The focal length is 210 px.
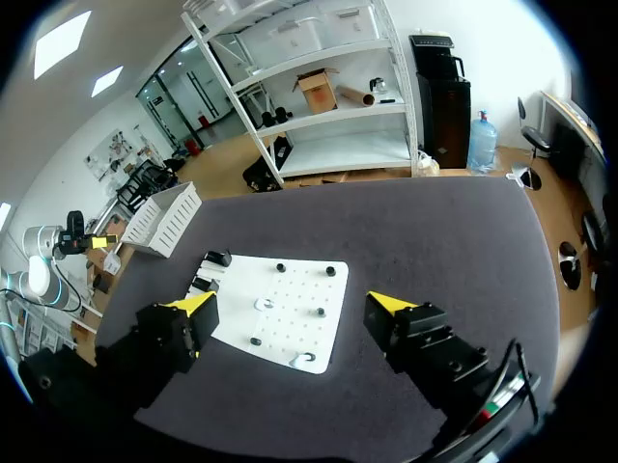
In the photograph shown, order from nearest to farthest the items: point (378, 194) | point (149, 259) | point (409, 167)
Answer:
point (378, 194), point (149, 259), point (409, 167)

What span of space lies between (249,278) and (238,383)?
0.579 feet

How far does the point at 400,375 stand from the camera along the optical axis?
0.532 feet

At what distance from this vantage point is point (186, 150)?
13.496ft

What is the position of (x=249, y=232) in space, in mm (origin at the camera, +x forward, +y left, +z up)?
(416, 98, -17)

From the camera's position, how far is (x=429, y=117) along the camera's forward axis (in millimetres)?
1089

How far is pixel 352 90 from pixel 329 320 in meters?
1.405

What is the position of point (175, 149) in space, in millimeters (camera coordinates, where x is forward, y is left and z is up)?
(4118, 2978, 1837)

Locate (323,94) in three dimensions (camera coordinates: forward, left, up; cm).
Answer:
(109.0, -16.4, 82.6)

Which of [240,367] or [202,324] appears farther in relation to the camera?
[240,367]

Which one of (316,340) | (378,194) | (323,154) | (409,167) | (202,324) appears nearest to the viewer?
(202,324)

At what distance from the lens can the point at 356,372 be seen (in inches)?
7.30

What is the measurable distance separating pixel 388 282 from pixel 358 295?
1.75 inches

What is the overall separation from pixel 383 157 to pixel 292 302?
1.390 m

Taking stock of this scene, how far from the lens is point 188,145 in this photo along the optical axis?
152.31 inches

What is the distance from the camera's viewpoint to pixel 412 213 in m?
0.297

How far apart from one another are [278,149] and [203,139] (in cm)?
308.9

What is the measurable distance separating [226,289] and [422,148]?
1.869 metres

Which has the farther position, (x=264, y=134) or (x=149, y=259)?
(x=264, y=134)

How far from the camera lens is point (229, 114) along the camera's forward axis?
345.1 centimetres

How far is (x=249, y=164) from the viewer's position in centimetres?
247.1

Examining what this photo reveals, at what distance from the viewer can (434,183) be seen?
0.315m

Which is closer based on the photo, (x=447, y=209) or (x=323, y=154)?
(x=447, y=209)
